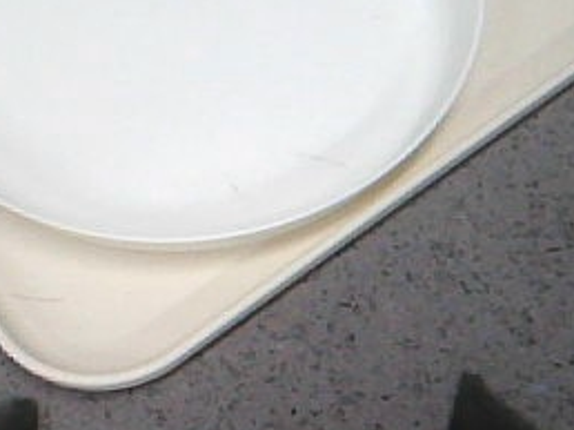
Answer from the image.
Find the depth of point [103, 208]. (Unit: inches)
12.3 inches

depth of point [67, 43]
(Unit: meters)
0.344 meters

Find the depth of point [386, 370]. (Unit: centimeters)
29.0 centimeters

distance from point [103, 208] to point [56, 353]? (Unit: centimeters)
4.5 centimeters

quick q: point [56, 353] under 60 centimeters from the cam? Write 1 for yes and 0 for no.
1

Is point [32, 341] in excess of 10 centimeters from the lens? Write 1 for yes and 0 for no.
1

